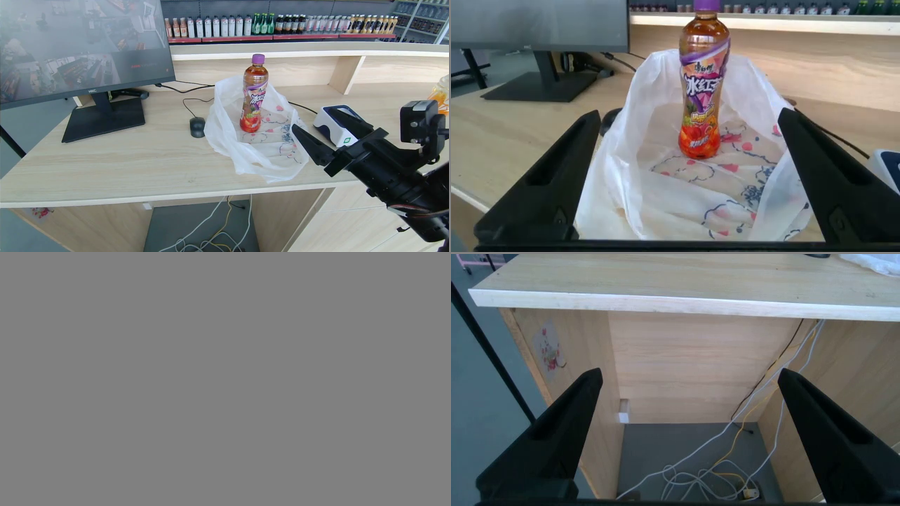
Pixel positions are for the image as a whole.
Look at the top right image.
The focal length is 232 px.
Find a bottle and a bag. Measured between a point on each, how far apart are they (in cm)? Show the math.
Bottle: at (701, 83), depth ≈ 28.9 cm
Bag: at (654, 203), depth ≈ 26.4 cm
Offset across the image ≈ 15.2 cm
Depth offset = 28.9 − 26.4 = 2.5 cm
Straight-line distance = √(offset across the image² + depth offset²) = √(15.2² + 2.5²) = 15.4 cm
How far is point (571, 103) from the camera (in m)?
0.532
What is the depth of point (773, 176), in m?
0.291
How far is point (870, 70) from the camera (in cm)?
46.4
